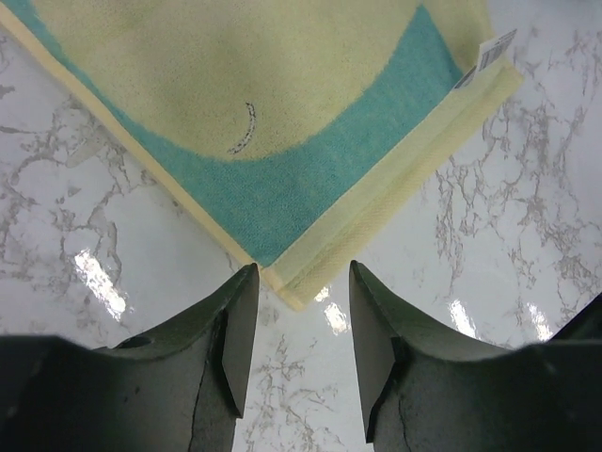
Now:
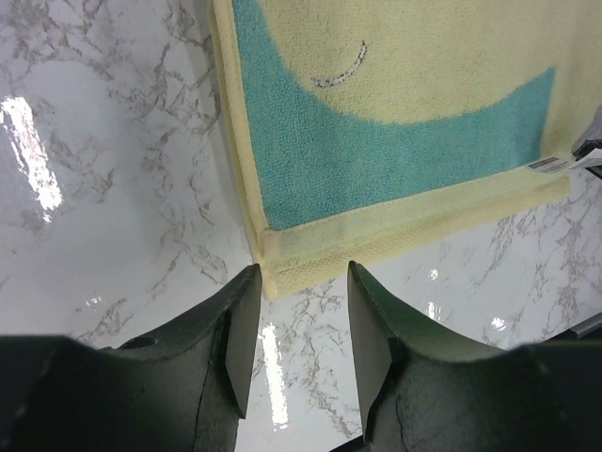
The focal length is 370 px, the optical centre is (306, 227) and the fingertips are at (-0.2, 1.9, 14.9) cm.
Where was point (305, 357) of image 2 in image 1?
[292, 425]
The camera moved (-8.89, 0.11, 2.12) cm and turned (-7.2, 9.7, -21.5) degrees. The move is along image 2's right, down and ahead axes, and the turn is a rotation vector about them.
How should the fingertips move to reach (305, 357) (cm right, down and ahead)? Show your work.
In image 1: (292, 425)
Lens distortion: small
Without the rotation = (292, 425) rotated by (7.2, -9.7, 21.5) degrees = (170, 346)
Shift in x = 170 - 305 = -135 px
Pixels from centre = 170 - 306 = -136 px
Depth = (focal length * move right - pixels from centre * move ahead) / shift = (370 * (-8.89) - (-136) * 2.12) / (-135) = (-3289.3 - (-288.32)) / (-135) = -3000.98 / (-135) = 22.2 cm
Right of the camera = (x - centre x) * depth / focal length = (305 - 306) * 22.2 / 370 = -0.1 cm
Down from the camera = (y - centre y) * depth / focal length = (357 - 227) * 22.2 / 370 = 7.8 cm
Offset = (right, down, depth) - fingertips = (-0.1, 7.8, 22.2) - (-0.2, 1.9, 14.9) = (0.1, 5.9, 7.3) cm
Would the fingertips close on that exact spot? no
